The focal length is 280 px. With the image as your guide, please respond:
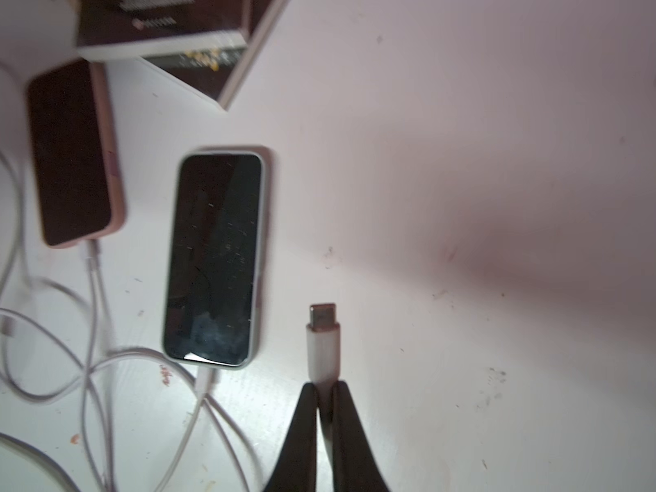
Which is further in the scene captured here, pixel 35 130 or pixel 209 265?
pixel 35 130

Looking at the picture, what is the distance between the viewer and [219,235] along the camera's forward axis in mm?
207

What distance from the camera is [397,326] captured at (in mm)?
193

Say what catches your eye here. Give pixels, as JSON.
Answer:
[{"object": "thin white charging cable", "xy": [324, 353]}]

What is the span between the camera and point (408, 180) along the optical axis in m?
0.199

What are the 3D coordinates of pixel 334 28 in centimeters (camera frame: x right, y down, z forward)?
(0.5, -16.0, 21.5)

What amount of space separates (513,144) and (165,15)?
0.269 m

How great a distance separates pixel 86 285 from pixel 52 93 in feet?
0.531

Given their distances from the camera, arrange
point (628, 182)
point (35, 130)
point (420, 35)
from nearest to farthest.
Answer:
point (628, 182) < point (420, 35) < point (35, 130)

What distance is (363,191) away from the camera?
20.3 centimetres

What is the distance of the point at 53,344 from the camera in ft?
0.752

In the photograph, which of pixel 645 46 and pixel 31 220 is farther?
pixel 31 220

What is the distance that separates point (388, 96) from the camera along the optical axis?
0.206 m

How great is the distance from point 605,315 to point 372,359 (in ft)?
0.473

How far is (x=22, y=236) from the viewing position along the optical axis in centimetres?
24.1

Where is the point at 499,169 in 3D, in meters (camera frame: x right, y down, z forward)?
(0.116, -0.049, 0.190)

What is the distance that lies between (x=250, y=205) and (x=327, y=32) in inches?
5.60

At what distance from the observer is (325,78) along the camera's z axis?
0.213 metres
